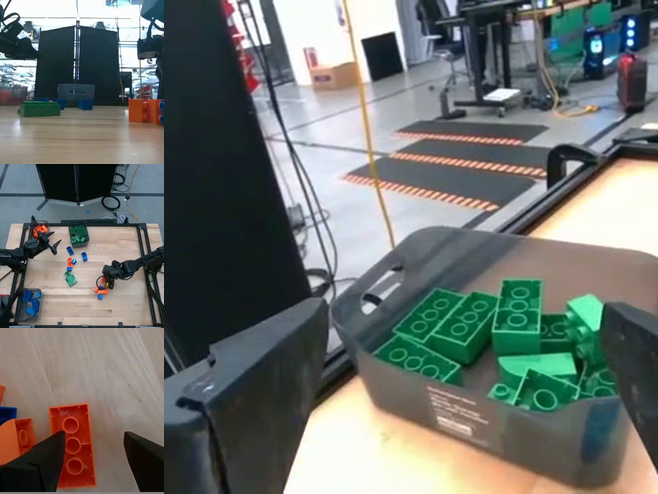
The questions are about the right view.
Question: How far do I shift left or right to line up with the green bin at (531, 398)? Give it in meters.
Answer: Right: 0.051 meters

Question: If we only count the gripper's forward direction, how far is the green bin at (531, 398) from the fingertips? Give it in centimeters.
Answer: 11.4 centimeters

